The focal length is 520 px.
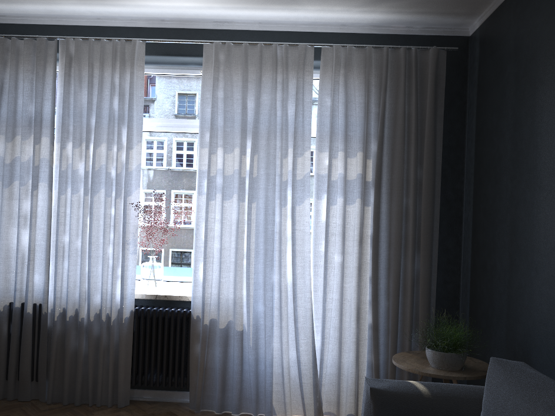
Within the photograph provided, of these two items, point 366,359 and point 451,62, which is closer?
point 366,359

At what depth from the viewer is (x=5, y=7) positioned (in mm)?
4010

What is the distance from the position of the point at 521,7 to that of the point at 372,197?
5.08 ft

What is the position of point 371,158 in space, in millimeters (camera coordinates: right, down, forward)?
(697, -366, 3878)

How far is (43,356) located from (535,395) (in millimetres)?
3356

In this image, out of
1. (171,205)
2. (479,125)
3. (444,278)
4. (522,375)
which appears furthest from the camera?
(171,205)

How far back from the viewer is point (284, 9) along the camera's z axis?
385 cm

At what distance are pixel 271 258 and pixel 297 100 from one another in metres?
1.19

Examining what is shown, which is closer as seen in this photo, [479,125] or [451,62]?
[479,125]

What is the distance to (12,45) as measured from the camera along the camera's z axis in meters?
4.00

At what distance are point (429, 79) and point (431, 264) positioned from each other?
137 cm

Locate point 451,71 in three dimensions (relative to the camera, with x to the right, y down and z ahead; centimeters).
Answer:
(135, -106, 410)

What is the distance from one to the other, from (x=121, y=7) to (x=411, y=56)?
7.22ft

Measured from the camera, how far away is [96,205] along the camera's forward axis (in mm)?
3925

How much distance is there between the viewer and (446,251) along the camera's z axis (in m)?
4.06

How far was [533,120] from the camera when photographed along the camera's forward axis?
2953mm

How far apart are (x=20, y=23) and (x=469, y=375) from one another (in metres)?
4.15

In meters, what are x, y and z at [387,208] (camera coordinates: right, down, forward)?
(0.82, 0.00, 3.91)

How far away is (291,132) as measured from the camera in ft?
13.0

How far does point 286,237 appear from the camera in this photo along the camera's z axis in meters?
3.86

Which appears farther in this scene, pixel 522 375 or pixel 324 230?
pixel 324 230

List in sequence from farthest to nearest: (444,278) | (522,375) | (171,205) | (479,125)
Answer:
1. (171,205)
2. (444,278)
3. (479,125)
4. (522,375)

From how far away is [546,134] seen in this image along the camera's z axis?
9.17 feet
